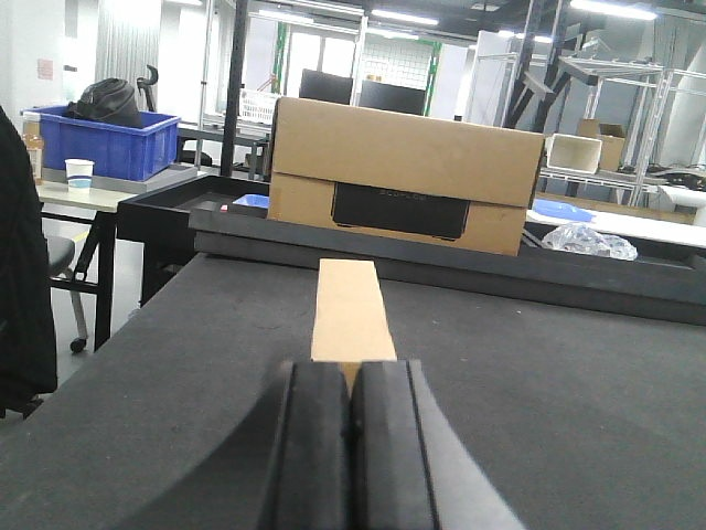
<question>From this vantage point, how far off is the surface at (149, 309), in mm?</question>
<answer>The camera is 732 mm from the surface at (149, 309).</answer>
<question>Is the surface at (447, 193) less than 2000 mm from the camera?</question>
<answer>yes</answer>
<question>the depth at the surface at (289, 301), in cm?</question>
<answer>82.4 cm from the camera.</answer>
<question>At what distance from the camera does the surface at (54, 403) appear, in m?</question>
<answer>0.500 m from the camera.</answer>
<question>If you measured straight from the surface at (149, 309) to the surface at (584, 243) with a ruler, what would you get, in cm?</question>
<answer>Somewhere around 142.6 cm.</answer>
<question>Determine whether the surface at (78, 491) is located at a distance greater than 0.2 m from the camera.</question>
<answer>yes</answer>
